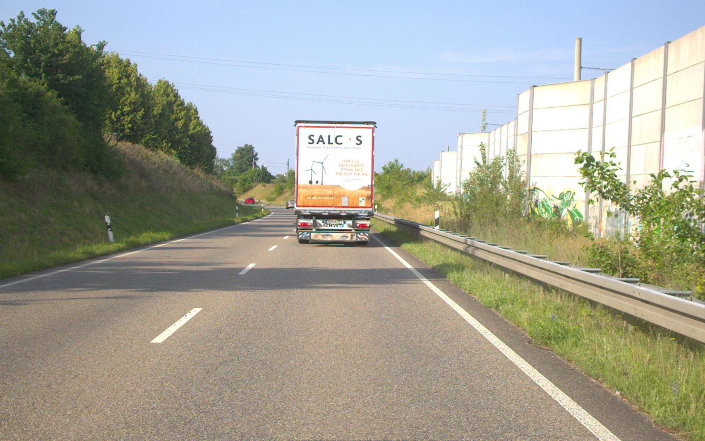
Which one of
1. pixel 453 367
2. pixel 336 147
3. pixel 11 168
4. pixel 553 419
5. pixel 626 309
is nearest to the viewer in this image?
pixel 553 419

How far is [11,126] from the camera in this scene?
142 feet

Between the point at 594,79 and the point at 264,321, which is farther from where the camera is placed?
the point at 594,79

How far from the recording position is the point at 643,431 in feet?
27.4

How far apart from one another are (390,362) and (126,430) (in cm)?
393

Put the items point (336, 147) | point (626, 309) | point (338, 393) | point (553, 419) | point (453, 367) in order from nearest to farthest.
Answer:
point (553, 419) → point (338, 393) → point (453, 367) → point (626, 309) → point (336, 147)

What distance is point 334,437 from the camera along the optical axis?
8060 millimetres

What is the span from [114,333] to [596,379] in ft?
19.0

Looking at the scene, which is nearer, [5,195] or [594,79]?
[5,195]

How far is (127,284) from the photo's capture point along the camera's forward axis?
71.3 ft

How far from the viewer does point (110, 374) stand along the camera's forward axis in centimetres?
1071

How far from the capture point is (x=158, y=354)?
39.9 ft

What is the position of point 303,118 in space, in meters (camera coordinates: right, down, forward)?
(-1.45, -3.02, 39.45)

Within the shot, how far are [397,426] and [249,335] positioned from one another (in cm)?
581

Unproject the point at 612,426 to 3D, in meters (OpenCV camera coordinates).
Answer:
(1.78, 1.42, 8.54)

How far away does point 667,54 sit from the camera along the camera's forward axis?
4040cm

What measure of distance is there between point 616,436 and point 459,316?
8.32 m

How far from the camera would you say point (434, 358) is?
40.0ft

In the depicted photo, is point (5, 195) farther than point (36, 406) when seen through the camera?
Yes

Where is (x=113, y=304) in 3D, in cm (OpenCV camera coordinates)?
(-334, 124, 1776)

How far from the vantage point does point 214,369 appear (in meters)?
11.2

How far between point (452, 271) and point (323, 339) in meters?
12.3

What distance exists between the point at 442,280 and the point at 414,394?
13.8 m
